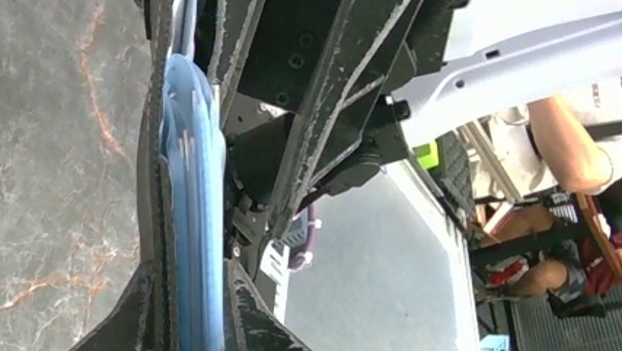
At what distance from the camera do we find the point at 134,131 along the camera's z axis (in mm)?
428

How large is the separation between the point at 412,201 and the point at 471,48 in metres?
0.54

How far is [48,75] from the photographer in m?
0.37

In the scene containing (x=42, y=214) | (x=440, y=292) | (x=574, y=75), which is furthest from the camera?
(x=440, y=292)

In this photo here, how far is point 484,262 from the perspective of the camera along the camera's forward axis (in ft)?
12.80

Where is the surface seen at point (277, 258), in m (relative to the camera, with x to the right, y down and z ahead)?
(-0.030, 0.070, 0.529)

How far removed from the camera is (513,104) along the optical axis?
0.43m

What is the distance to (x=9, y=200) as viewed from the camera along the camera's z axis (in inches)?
12.36

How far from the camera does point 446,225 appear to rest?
39.58 inches

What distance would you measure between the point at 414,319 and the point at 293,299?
266 millimetres

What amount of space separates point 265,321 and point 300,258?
462 mm

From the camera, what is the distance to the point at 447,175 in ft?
3.38

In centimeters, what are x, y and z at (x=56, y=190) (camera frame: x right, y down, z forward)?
(-14.7, 0.8, 34.5)

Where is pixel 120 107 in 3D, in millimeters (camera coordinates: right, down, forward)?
(-133, -48, 424)

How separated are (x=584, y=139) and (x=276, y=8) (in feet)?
4.22

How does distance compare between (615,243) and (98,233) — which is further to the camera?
(615,243)

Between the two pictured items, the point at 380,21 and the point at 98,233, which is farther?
the point at 98,233

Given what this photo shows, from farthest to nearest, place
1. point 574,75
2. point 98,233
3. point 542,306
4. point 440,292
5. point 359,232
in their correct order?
point 542,306 > point 440,292 > point 359,232 > point 574,75 > point 98,233

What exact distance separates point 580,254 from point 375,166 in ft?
11.70

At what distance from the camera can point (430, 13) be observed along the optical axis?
12.61 inches

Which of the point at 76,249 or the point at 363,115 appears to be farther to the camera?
the point at 76,249

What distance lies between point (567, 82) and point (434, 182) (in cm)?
59.3

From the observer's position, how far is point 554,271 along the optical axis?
11.951 ft
